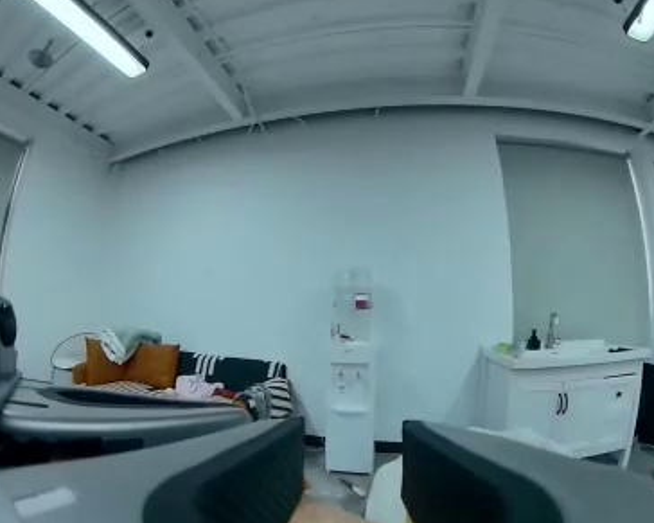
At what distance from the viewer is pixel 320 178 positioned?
6.990ft

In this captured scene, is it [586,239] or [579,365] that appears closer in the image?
[579,365]

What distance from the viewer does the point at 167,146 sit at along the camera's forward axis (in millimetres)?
2650

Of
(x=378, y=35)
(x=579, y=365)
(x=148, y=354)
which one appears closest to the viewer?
(x=579, y=365)

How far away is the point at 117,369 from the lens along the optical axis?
6.230ft

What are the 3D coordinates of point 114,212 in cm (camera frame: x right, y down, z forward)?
(-240.0, -58.5, 269.9)

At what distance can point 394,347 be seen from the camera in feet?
5.791

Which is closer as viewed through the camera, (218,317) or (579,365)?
(579,365)

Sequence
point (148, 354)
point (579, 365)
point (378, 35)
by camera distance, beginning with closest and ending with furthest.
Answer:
point (579, 365)
point (378, 35)
point (148, 354)

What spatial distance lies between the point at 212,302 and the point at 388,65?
2.314m

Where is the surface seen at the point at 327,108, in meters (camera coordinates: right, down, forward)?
(-0.009, -1.245, 2.097)

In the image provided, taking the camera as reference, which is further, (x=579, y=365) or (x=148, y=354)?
(x=148, y=354)

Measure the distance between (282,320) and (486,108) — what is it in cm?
240.9

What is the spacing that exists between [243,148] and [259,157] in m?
0.216

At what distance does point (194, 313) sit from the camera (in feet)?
7.200

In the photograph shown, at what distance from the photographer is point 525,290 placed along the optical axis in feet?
5.508

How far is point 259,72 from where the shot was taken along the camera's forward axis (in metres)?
1.957

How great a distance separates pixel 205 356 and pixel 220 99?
82.25 inches

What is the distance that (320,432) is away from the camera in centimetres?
177.2

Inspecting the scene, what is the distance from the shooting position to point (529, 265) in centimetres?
170.7

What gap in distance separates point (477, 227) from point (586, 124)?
1619 mm

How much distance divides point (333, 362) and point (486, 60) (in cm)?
222.0

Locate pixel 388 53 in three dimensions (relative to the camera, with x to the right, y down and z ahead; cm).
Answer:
(41.4, -152.4, 171.1)
